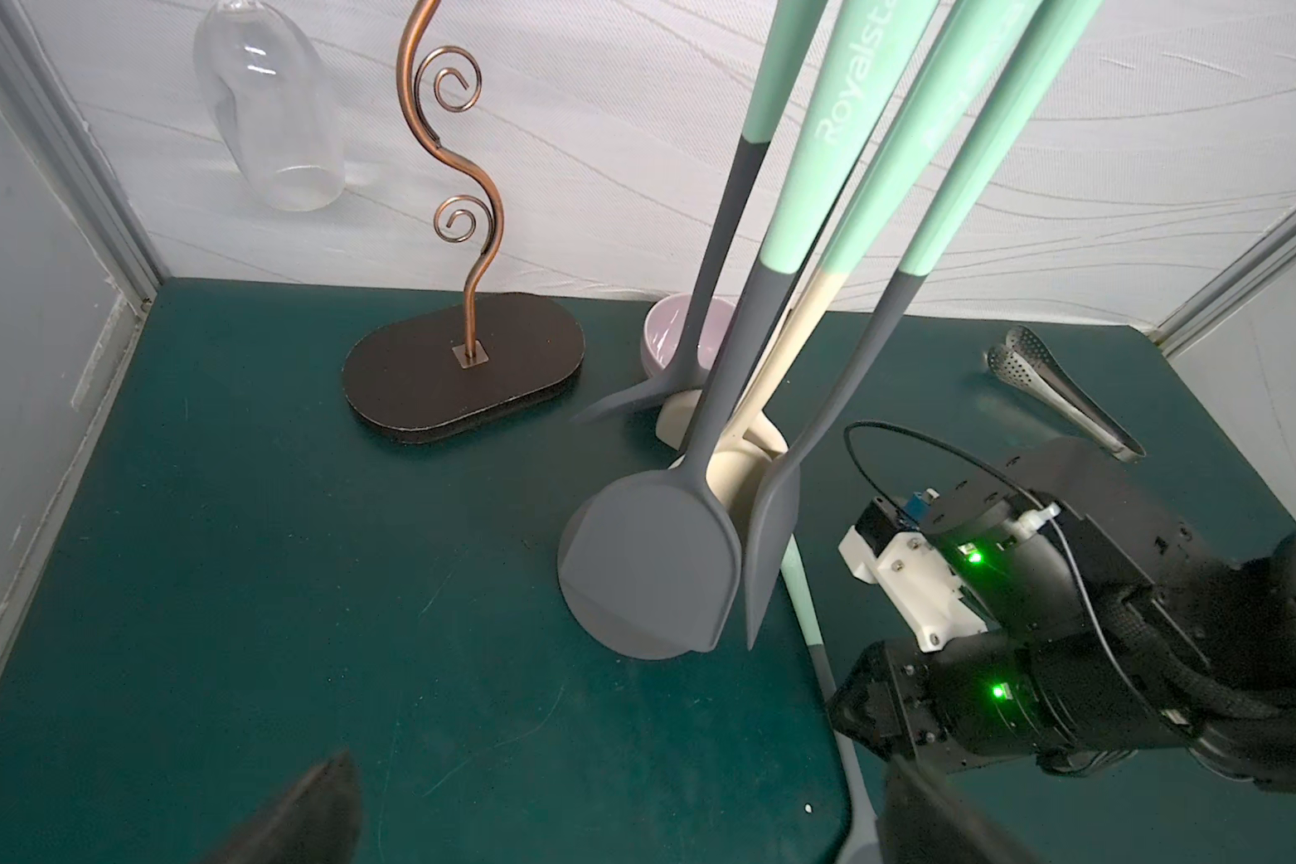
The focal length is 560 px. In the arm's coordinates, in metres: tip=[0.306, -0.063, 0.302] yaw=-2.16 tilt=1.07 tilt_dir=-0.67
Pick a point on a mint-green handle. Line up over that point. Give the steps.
Mint-green handle: pixel (995, 126)
Spot straight below the gripper: (546, 861)
Gap right in the image ≈ 0.094 m
Gap up in the image ≈ 0.144 m
Image right, in the arm's axes = (cos(yaw), sin(yaw)) = (cos(-2.16), sin(-2.16)) = (-0.556, -0.831)
Image up, in the arm's axes = (-sin(yaw), cos(yaw)) = (0.831, -0.556)
Move = gap right × image right + gap up × image up = 0.094 × (-0.556, -0.831) + 0.144 × (0.831, -0.556) = (0.067, -0.158) m
Goal = tip + move = (0.306, -0.063) + (0.067, -0.158) = (0.373, -0.221) m
Length of the move = √(0.067² + (-0.158)²) = 0.172 m
Lined up before moving (within 0.02 m)? 0.172 ≥ 0.02, so no
